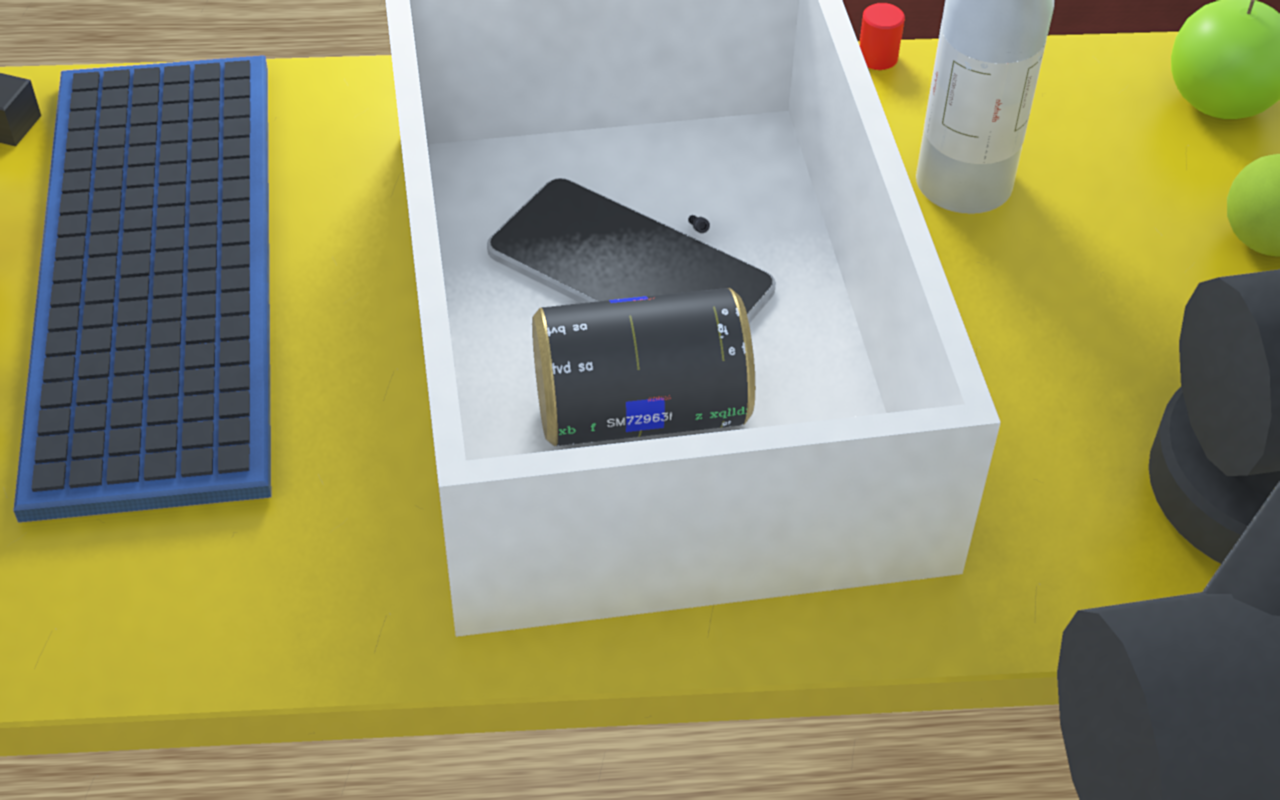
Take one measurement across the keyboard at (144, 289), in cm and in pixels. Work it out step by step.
Actual size ≈ 13.2 cm
Opposite edges: (37, 290), (269, 288)
Size in pixels = √((269 − 37)² + (290 − 288)²) = 232 px
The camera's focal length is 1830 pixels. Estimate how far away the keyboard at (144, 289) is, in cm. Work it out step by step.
Distance = focal length × actual size / size in pixels = 1830 × 13.2 / 232 = 104.1 cm
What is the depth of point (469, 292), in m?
1.06
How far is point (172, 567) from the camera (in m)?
0.93
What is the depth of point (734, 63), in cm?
113.5
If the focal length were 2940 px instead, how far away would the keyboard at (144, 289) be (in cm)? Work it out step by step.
Distance = focal length × actual size / size in pixels = 2940 × 13.2 / 232 = 167.3 cm
